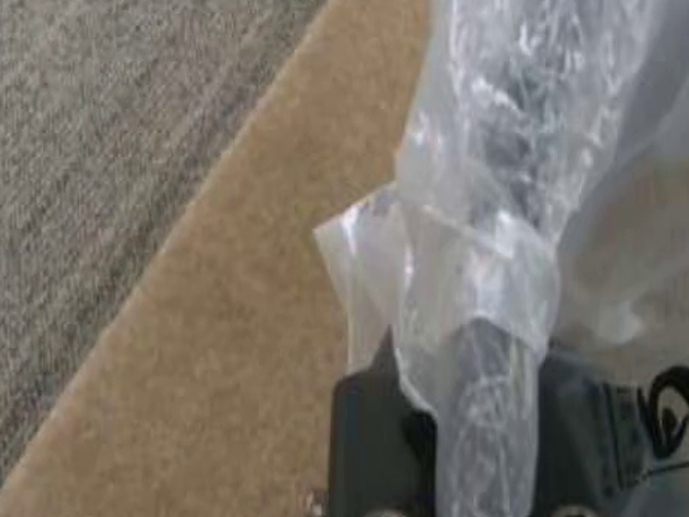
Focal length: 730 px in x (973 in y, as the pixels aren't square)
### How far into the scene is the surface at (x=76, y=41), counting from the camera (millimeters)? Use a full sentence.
Relative to the camera, the surface at (x=76, y=41) sits at a depth of 536mm.

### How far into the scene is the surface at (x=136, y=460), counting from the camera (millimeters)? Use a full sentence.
Relative to the camera, the surface at (x=136, y=460) sits at a depth of 394mm.

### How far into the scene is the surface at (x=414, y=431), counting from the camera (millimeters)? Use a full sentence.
Relative to the camera, the surface at (x=414, y=431) sits at a depth of 118mm.

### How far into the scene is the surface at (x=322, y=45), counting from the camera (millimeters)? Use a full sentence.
Relative to the camera, the surface at (x=322, y=45) sits at a depth of 533mm.

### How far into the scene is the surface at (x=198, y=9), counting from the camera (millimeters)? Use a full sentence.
Relative to the camera, the surface at (x=198, y=9) sits at a depth of 553mm.

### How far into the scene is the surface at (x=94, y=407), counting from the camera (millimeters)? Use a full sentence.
Relative to the camera, the surface at (x=94, y=407) sits at a depth of 407mm.

